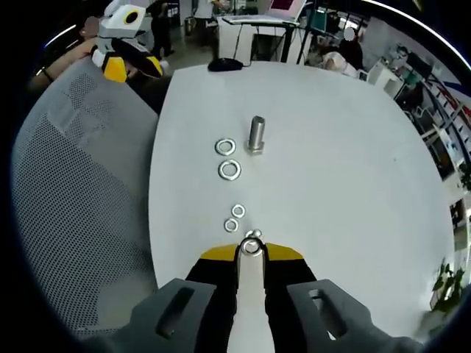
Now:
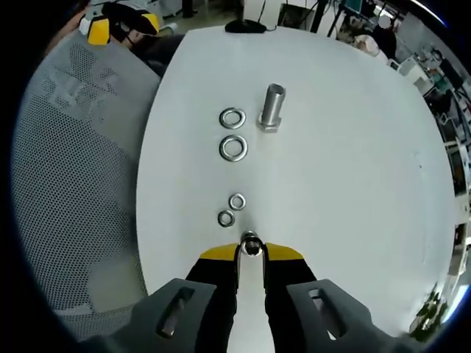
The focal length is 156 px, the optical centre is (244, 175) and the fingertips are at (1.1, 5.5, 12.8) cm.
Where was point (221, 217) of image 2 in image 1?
[226, 225]
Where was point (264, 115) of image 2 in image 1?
[251, 141]
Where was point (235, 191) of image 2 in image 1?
[235, 203]
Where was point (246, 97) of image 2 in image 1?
[234, 128]
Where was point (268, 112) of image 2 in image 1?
[254, 139]
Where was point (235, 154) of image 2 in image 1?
[231, 174]
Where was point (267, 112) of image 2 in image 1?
[253, 139]
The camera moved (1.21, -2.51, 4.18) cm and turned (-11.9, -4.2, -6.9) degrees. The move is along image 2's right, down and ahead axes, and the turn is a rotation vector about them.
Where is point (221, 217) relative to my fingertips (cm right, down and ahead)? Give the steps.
In image 1: (226, 225)
Lens distortion: small
Corrected for the turn = (226, 225) rotated by (11.9, 4.2, 6.9) degrees = (234, 189)
Parallax in y = 189 − 217 = -28 px
Pixels from centre = 189 − 175 = 14 px
Depth = (focal length × move down − pixels from centre × move ahead) ÷ parallax = (156 × (-2.51) − 14 × 4.18) ÷ (-28) = (-391.56 − 58.52) ÷ (-28) = -450.08 ÷ (-28) = 16.1 cm
Right of the camera ≈ -2.5 cm
Down from the camera ≈ 4.5 cm
From the fingertips = (right, down, depth) − fingertips = (-2.5, 4.5, 16.1) − (1.1, 5.5, 12.8) = (-3.6, -1.0, 3.3) cm
If I closed now, would that point be between the fingertips? no
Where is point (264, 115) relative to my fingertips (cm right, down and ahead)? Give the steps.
In image 1: (251, 141)
Lens distortion: small
Corrected for the turn = (251, 141) rotated by (11.9, 4.2, 6.9) degrees = (270, 107)
Parallax in y = 107 − 115 = -8 px, too small to triangulate
Estimated depth ≈ 18.0 cm
Right of the camera ≈ 2.4 cm
Down from the camera ≈ -7.3 cm
From the fingertips = (right, down, depth) − fingertips = (2.4, -7.3, 18.0) − (1.1, 5.5, 12.8) = (1.3, -12.8, 5.2) cm
If I closed now, would that point be between the fingertips? no
